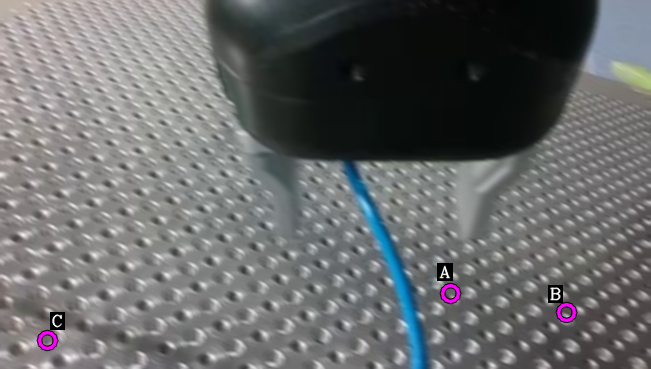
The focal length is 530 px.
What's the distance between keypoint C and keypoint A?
215 millimeters

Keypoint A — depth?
315 millimeters

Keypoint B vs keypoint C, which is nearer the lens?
keypoint C

